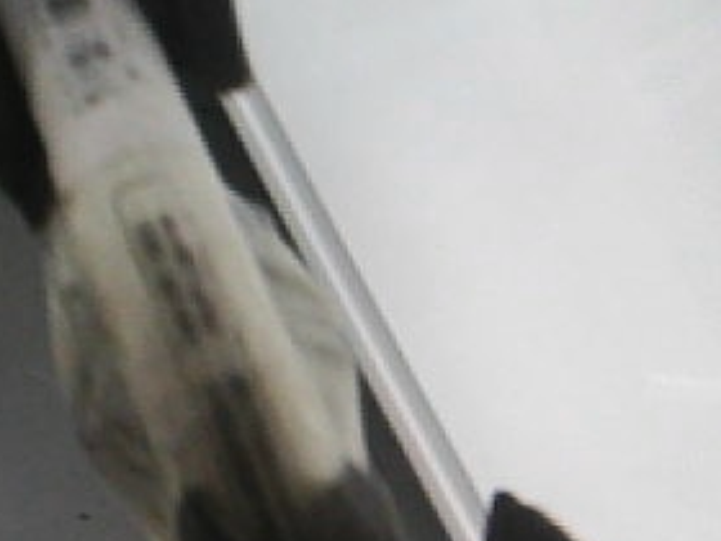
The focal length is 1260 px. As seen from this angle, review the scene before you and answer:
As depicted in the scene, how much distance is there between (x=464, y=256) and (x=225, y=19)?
0.890 feet

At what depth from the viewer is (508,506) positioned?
123mm

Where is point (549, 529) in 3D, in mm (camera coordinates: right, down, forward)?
(17, 23, 115)

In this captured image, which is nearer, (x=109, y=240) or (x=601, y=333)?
(x=109, y=240)

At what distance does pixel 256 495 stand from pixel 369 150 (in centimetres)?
31.0

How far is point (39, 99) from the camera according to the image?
0.395 ft

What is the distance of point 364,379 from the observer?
437 millimetres

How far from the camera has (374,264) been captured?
419 mm

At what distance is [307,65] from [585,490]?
6.31 inches

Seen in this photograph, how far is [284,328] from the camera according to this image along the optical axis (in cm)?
11.3

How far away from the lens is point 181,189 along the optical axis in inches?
4.48

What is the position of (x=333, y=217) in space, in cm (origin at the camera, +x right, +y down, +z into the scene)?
(-0.9, -1.8, 42.5)

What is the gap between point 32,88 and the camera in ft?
0.396

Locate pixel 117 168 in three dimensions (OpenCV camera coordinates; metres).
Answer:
(-0.022, -0.009, 0.114)

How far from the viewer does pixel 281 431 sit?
0.108 metres

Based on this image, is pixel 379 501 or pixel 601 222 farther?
pixel 601 222

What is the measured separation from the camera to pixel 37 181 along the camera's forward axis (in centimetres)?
12.2

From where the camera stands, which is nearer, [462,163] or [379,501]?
[379,501]

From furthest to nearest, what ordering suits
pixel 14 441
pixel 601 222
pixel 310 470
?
pixel 14 441, pixel 601 222, pixel 310 470

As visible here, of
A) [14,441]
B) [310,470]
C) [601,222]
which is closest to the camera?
[310,470]

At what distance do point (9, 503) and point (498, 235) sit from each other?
721 millimetres

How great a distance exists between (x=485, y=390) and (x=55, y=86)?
297 millimetres
